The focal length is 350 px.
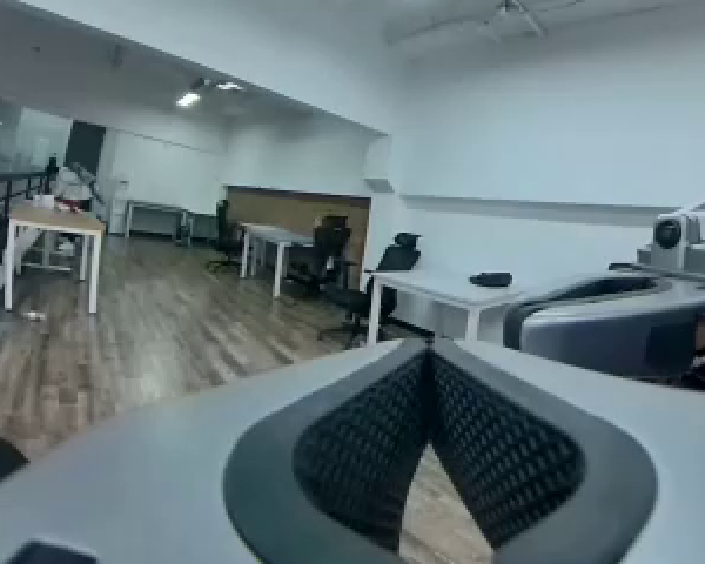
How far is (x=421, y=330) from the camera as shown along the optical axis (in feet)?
12.326

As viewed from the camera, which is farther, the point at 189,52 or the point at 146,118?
the point at 146,118

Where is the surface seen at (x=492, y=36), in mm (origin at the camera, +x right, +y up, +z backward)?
(1251, 2236, -2539)

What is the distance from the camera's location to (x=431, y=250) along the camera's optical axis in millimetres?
3530

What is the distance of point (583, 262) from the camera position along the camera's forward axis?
2405 mm

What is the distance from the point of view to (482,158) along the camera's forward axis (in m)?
2.920

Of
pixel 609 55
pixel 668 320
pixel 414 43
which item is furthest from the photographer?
pixel 414 43

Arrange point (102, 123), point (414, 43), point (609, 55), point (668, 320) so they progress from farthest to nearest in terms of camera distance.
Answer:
point (102, 123), point (414, 43), point (609, 55), point (668, 320)

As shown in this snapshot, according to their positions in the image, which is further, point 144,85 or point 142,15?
point 144,85

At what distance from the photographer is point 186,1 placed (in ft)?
6.738

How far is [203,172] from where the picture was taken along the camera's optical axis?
6.238 m

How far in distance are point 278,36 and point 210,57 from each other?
2.164 ft

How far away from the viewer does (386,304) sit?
3.171m

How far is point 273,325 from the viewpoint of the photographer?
141.93 inches

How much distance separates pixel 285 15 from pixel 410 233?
7.912ft

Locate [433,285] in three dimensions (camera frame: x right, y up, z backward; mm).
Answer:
(589, -39, -2601)

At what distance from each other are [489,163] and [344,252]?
7.390ft

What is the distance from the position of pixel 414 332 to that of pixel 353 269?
3.614 ft

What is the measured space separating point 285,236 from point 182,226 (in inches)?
101.71

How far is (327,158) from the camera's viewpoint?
471.7cm

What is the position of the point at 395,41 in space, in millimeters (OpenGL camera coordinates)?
(390, 2562, -3182)

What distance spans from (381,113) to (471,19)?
1392 mm

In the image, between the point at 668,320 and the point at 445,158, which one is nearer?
the point at 668,320
